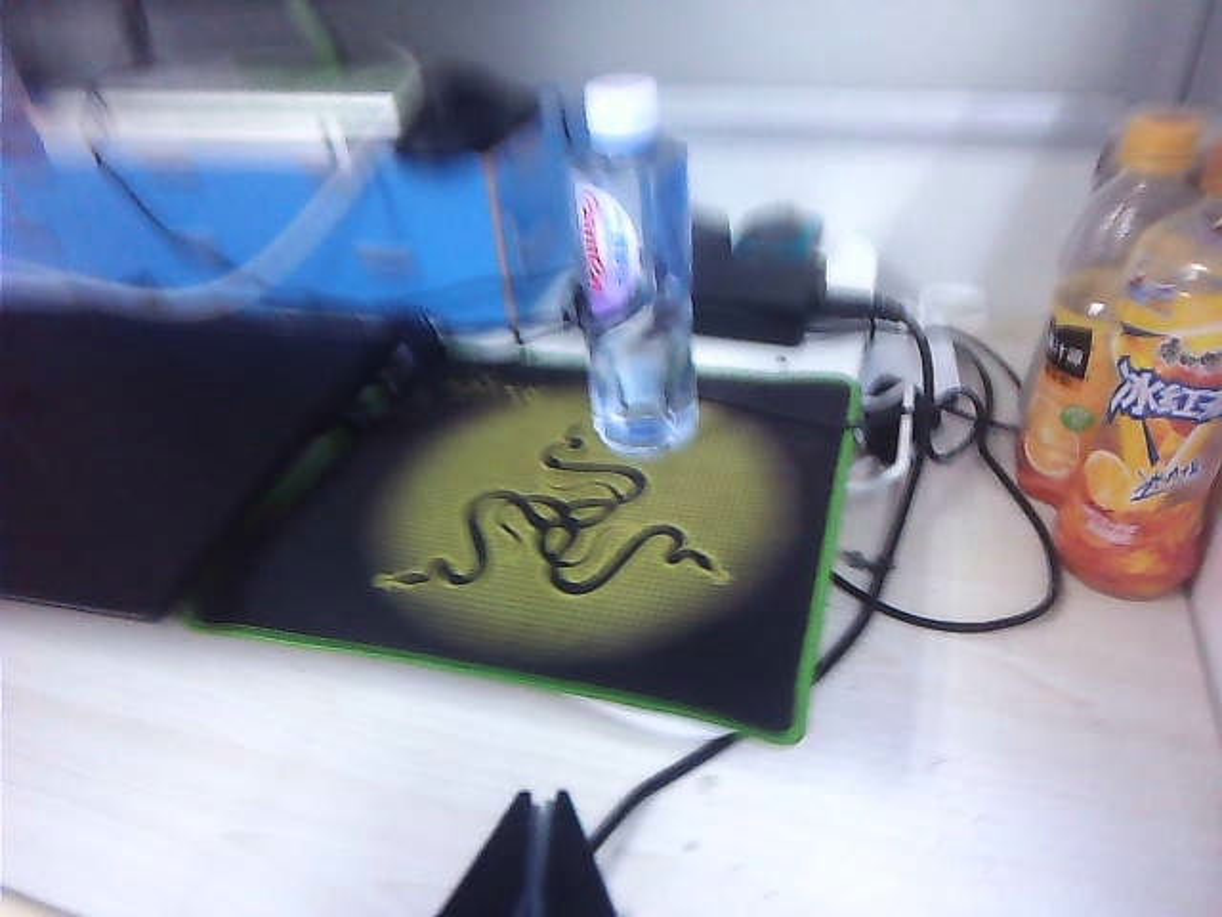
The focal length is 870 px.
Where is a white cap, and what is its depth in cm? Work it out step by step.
Position in the image: (621, 100)
Edge pixels: (621, 75), (621, 149)
Apparent size = 149 − 75 = 74 px
Real size ≈ 3.4 cm
Depth = focal length × real size / apparent size = 870 × 3.4 / 74 = 40.0 cm
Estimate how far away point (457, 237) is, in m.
0.557
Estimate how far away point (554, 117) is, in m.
0.603
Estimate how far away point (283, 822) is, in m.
0.379
